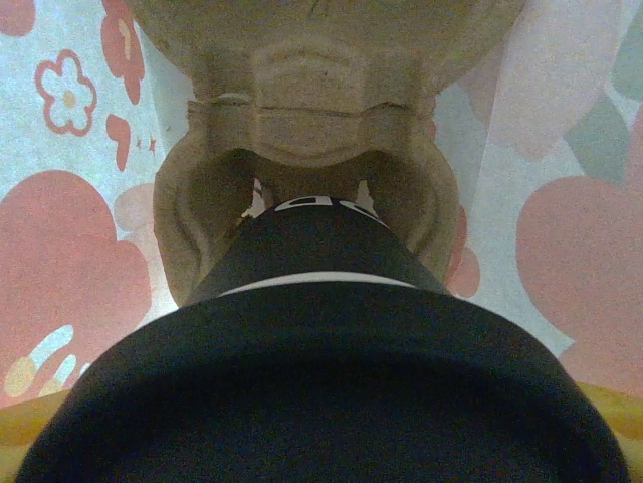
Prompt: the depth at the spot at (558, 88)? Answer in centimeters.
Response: 16.6 cm

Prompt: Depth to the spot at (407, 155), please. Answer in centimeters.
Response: 14.3 cm

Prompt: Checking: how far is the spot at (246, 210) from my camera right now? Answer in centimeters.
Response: 15.6 cm

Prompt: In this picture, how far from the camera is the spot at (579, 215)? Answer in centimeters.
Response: 20.4 cm

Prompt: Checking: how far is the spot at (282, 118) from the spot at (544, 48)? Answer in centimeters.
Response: 11.1 cm

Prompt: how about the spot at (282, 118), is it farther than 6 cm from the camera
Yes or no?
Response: Yes

